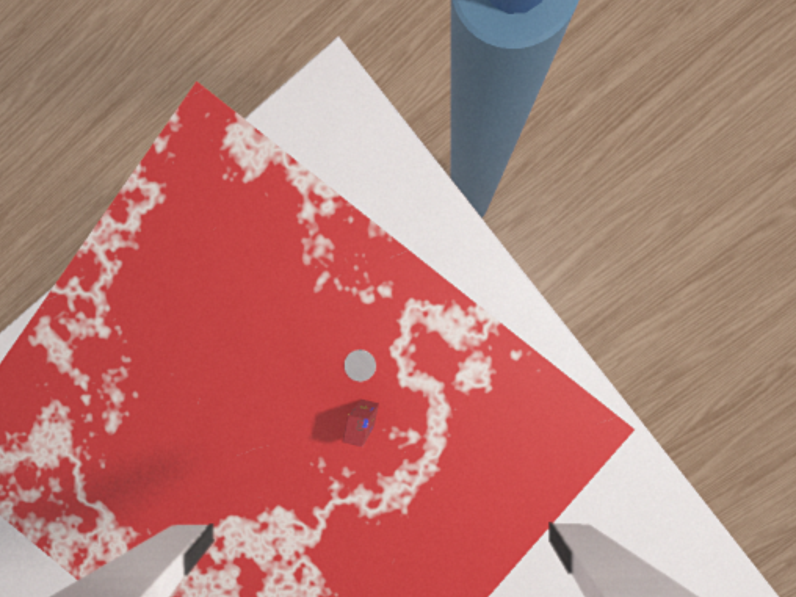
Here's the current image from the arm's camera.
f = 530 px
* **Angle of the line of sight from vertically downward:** 6 degrees
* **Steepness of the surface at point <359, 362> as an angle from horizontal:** 0 degrees
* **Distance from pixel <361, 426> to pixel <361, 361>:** 7 centimeters
